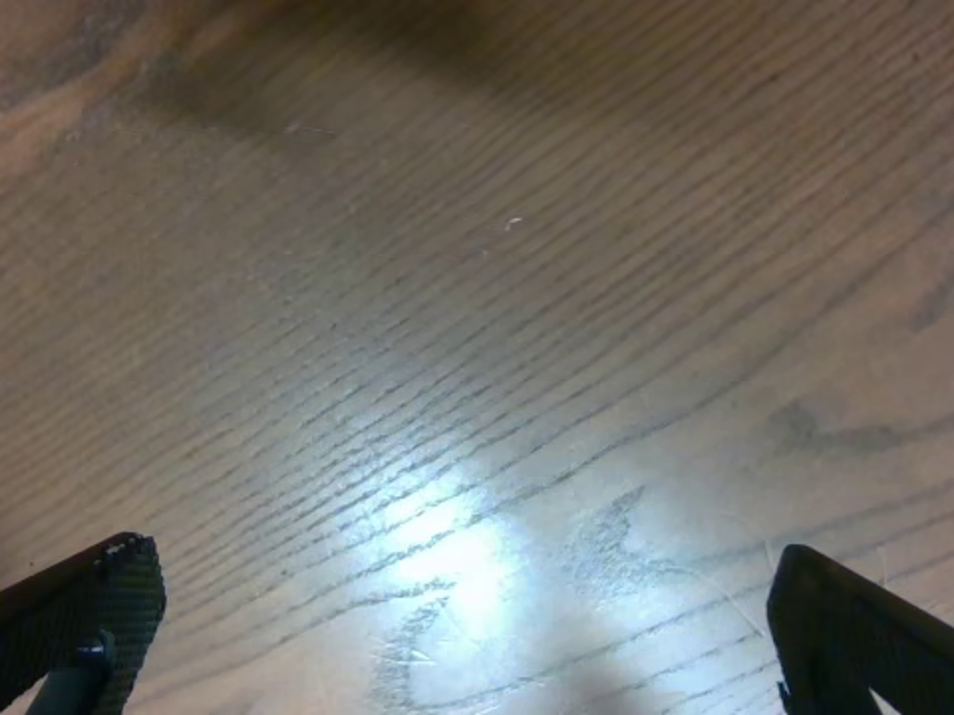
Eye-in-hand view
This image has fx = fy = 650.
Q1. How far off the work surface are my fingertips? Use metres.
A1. The tips are 0.110 meters up.

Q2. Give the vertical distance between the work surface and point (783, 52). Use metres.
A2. It's 0.000 meters up.

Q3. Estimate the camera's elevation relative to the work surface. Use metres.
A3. The camera is at 0.191 meters.

